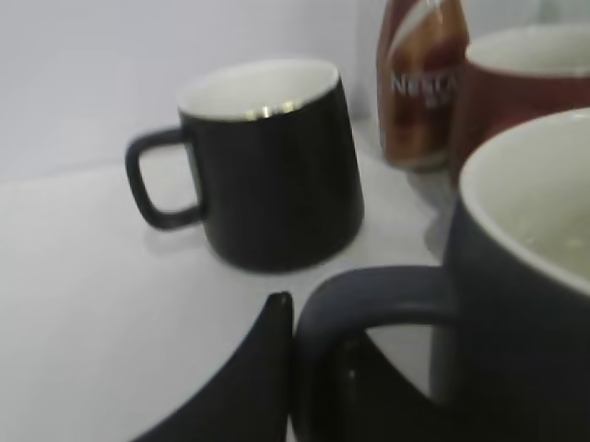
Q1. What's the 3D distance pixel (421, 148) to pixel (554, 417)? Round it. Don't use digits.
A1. nine inches

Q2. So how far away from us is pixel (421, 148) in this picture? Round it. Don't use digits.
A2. eleven inches

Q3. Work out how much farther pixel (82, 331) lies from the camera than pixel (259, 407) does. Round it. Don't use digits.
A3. six inches

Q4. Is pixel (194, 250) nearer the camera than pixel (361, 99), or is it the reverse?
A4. pixel (194, 250)

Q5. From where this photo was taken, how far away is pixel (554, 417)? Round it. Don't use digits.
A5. three inches

